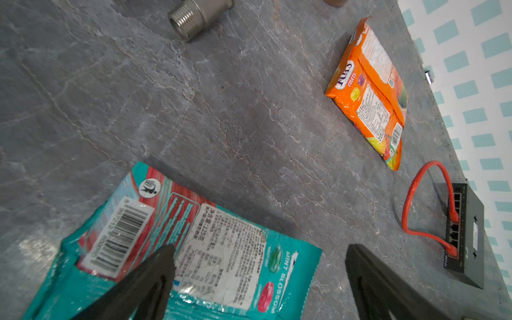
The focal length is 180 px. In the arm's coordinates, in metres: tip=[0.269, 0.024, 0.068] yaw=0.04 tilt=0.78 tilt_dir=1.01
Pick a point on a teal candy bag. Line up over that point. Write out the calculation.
Teal candy bag: pixel (246, 269)
Going straight down, the gripper lands at: (233, 238)
Error right in the picture ≈ 0.009 m
Error up in the picture ≈ -0.020 m
Picture right, in the arm's axes = (cos(yaw), sin(yaw)) = (cos(0.04), sin(0.04)) = (0.999, 0.040)
Picture up, in the arm's axes = (-sin(yaw), cos(yaw)) = (-0.040, 0.999)
Move = error right × picture right + error up × picture up = 0.009 × (0.999, 0.040) + (-0.020) × (-0.040, 0.999) = (0.010, -0.020) m
Target = tip + move = (0.269, 0.024) + (0.010, -0.020) = (0.279, 0.004) m
Length of the move = √(0.010² + (-0.020)²) = 0.022 m
Lined up before moving (within 0.02 m)? 0.022 ≥ 0.02, so no
